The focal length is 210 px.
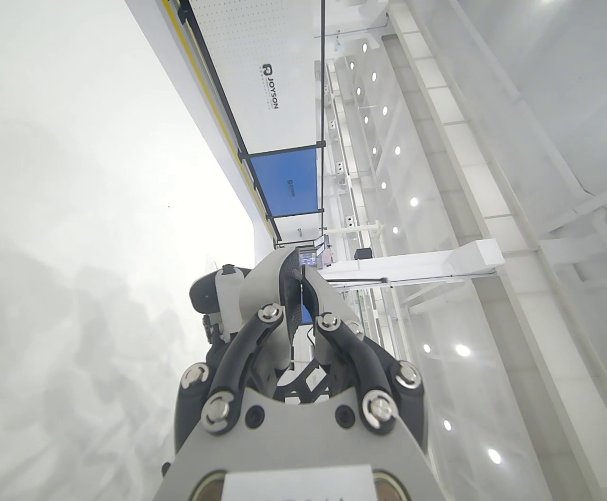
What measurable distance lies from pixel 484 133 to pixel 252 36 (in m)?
3.278

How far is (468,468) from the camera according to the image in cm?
315.4

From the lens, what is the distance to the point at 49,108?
17.0 centimetres

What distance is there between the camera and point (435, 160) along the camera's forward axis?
11.066 ft

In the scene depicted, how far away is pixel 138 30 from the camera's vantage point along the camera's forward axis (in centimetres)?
26.6

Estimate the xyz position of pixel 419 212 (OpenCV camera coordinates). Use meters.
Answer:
(2.100, -0.726, 3.604)

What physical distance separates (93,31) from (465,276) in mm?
3432

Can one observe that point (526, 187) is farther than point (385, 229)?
No

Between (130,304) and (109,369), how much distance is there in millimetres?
65

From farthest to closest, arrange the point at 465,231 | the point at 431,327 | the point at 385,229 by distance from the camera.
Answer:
the point at 385,229 → the point at 431,327 → the point at 465,231

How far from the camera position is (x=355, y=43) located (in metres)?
4.476

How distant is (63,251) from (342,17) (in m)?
5.985

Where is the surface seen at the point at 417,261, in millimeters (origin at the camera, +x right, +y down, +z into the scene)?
(1603, 79, 2795)

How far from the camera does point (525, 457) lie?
2459mm

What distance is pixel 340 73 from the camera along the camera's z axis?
16.430 feet

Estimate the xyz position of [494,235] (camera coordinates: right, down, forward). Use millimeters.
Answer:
(2426, -251, 2584)

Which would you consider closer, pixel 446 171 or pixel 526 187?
pixel 526 187

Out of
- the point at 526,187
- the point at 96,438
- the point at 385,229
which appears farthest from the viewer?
the point at 385,229

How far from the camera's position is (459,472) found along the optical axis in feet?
10.823

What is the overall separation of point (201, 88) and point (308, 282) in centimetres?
205.2

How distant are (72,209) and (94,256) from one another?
0.146ft

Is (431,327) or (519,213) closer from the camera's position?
(519,213)

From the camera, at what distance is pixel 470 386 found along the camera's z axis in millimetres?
3089
